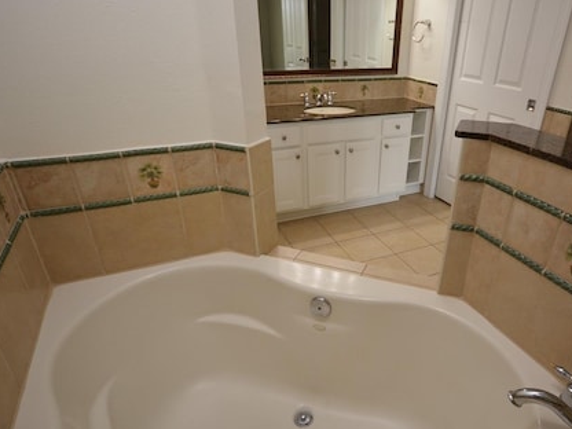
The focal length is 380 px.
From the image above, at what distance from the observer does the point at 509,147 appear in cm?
95

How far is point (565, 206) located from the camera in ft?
2.69

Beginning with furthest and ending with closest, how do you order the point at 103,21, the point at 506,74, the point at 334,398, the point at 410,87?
the point at 410,87 → the point at 506,74 → the point at 334,398 → the point at 103,21

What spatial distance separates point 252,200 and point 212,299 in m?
0.42

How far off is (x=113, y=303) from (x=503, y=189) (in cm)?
129

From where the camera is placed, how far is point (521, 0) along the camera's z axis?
6.15 feet

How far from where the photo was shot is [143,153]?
1.38 metres

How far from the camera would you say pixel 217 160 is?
1449 millimetres

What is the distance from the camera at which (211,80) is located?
1.33 m

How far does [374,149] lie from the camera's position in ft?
8.46

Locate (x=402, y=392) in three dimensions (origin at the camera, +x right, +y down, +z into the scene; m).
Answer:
(0.42, 0.64, 1.31)

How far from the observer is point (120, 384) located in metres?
1.32

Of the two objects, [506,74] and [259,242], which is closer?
[259,242]

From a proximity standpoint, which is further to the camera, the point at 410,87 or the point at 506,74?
the point at 410,87

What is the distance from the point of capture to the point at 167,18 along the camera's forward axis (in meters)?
1.24

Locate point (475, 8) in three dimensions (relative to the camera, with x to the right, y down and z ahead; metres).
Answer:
(1.12, -1.21, 2.15)

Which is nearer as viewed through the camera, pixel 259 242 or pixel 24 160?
pixel 24 160

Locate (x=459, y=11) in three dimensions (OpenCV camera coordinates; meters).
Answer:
(1.08, -1.25, 2.25)

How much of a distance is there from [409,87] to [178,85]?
2166 millimetres

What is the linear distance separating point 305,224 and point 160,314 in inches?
49.1

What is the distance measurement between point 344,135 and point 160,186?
138 cm

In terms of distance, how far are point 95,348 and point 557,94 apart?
231 cm

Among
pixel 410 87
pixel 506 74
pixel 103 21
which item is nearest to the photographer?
pixel 103 21
